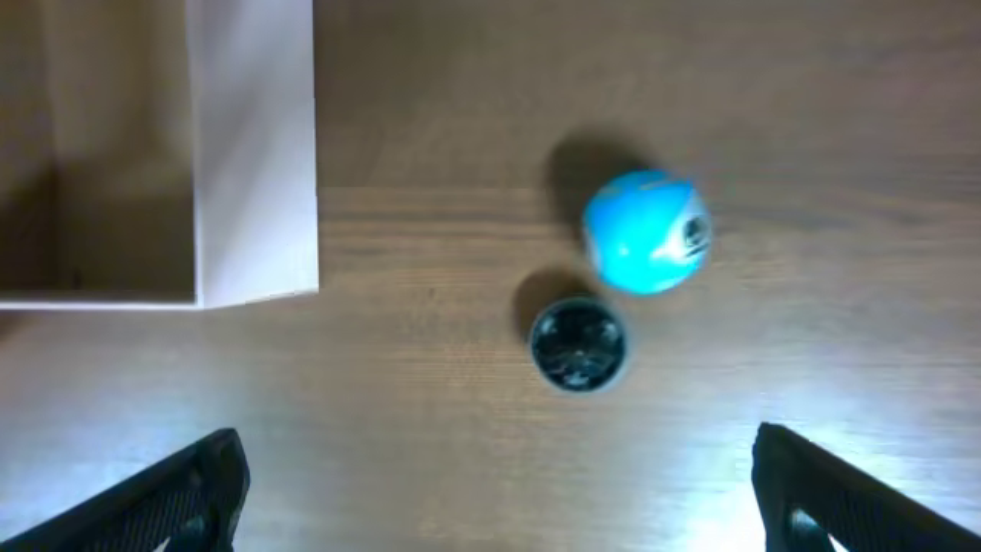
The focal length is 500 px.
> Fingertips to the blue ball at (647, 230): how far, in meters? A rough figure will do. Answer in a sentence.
The straight-line distance between the gripper tips and the blue ball at (647, 230) is 0.16 metres.
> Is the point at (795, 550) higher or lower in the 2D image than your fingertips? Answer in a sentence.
In the 2D image, the point at (795, 550) appears lower than the fingertips.
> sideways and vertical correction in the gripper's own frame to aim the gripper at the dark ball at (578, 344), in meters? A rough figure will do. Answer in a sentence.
The alignment correction needed for the dark ball at (578, 344) in the gripper's own frame is 0.05 metres to the right and 0.07 metres down.
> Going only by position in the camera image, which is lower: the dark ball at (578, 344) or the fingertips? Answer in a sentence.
In the camera image, the fingertips appear lower than the dark ball at (578, 344).
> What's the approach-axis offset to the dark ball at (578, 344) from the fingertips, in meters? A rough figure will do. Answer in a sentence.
Ignoring sideways offset, the dark ball at (578, 344) is ahead of the fingertips along the tool axis by 0.15 metres.
